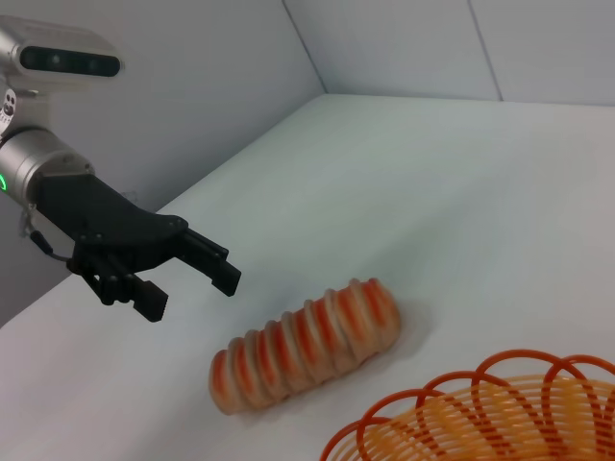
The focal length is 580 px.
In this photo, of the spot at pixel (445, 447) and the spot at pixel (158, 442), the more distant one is the spot at pixel (158, 442).
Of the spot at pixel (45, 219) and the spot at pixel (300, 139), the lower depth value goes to the spot at pixel (45, 219).
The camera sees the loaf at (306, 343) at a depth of 40.1 centimeters.
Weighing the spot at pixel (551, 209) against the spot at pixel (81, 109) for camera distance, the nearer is the spot at pixel (551, 209).
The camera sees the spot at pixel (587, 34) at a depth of 48.4 centimeters.
